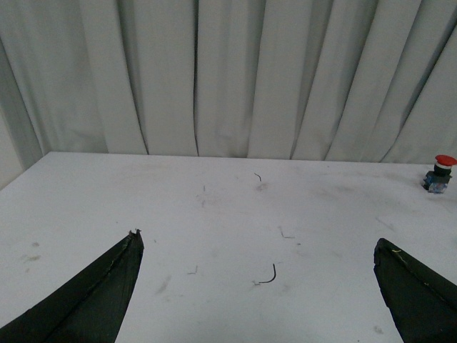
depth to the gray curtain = 56.7 cm.
